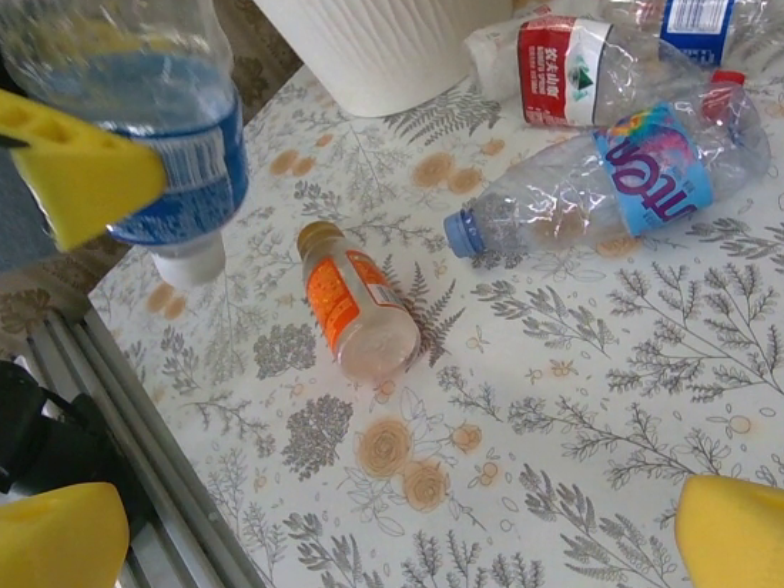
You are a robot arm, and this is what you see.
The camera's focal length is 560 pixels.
Pulling a string tight with the red-label bottle near column 563, row 67 as the anchor and the blue-label bottle near column 704, row 3 as the far end, which way does it stretch in the image, left or right?
1) left
2) right
-> 2
With the camera held level facing north, which way from centre lies the blue-label bottle near column 704, row 3, east or west?
1) west
2) east
-> 2
If someone pokes the left side of the red-label bottle near column 563, row 67 from the camera's perspective, does it slide farther or closer with respect to the small orange-label bottle near column 348, row 303?
1) farther
2) closer
-> 1
In a NumPy image array indexed as img[row, col] with row 0 at the top, is the row index of the red-label bottle near column 563, row 67 smaller than that of the small orange-label bottle near column 348, row 303?
1) no
2) yes
-> 2
